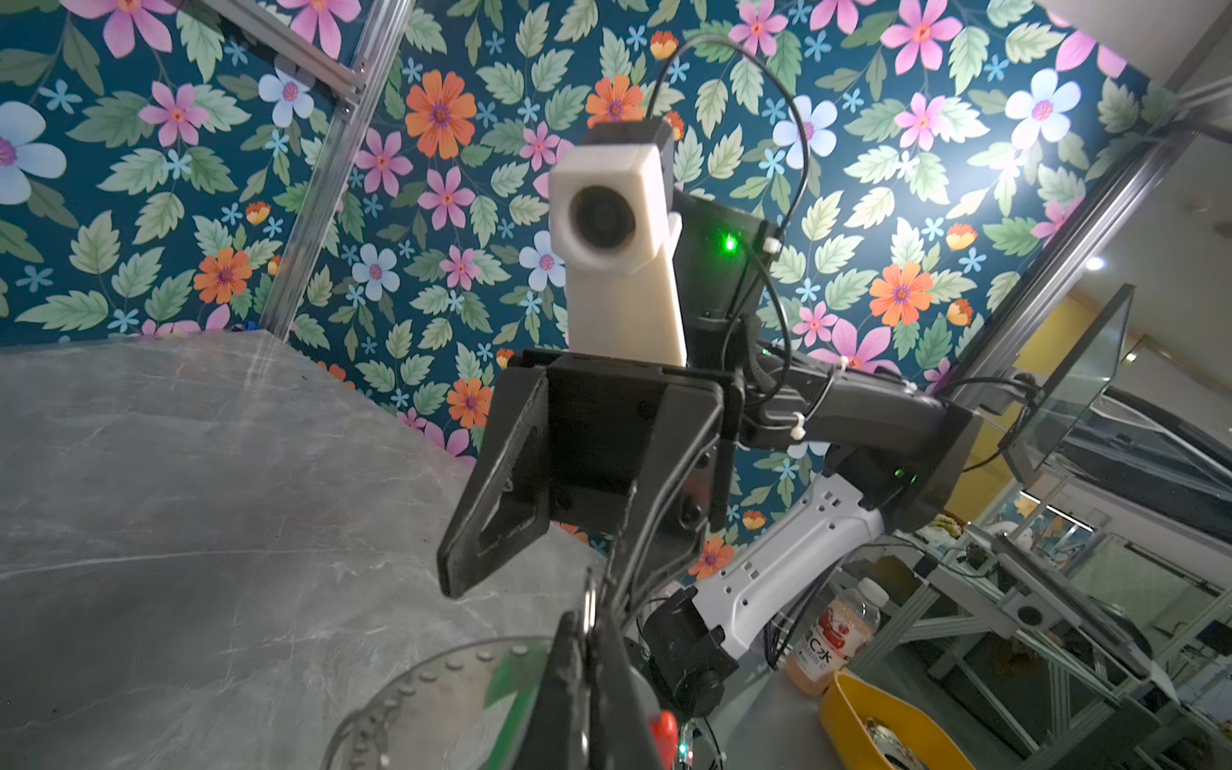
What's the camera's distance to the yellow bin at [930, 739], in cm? 69.3 cm.
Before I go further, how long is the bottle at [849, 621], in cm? 19.9 cm.
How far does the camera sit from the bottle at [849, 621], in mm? 665 mm.
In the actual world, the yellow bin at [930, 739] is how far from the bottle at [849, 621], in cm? 24.5 cm.
